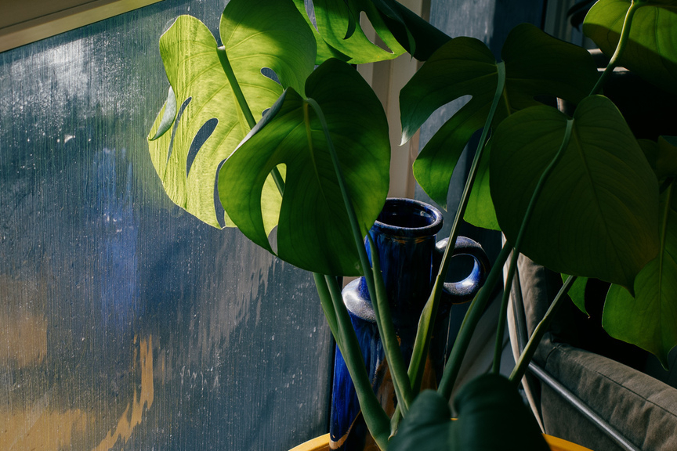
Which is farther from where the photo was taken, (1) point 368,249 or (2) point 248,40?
(1) point 368,249

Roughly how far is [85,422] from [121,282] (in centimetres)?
14

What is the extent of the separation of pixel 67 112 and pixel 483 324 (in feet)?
4.79

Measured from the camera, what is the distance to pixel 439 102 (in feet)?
2.46

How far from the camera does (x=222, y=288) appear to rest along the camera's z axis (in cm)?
110

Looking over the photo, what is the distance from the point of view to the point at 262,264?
3.85ft

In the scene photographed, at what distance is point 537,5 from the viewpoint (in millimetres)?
2243

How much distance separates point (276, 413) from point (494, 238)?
3.31 ft

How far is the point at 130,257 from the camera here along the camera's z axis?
0.91 meters

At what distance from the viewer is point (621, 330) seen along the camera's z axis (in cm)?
92

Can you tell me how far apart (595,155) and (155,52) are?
458 mm

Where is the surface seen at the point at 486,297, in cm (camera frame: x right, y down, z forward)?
(13, 6, 79)

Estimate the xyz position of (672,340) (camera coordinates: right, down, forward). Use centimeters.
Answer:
(33, 11, 92)

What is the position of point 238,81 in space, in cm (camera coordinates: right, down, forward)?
(-9, -13, 80)

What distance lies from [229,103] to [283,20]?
0.13 m

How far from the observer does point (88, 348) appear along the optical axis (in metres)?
0.87

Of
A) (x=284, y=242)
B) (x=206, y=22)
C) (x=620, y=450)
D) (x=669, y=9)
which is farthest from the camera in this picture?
(x=620, y=450)

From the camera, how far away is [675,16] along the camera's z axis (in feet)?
2.68

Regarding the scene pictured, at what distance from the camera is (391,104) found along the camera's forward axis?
1301 millimetres

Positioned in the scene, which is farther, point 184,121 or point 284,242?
point 184,121

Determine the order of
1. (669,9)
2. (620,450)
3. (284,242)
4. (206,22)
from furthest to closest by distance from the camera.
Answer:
(620,450) → (206,22) → (669,9) → (284,242)

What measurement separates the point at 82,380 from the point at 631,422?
68 centimetres

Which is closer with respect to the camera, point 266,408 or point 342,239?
point 342,239
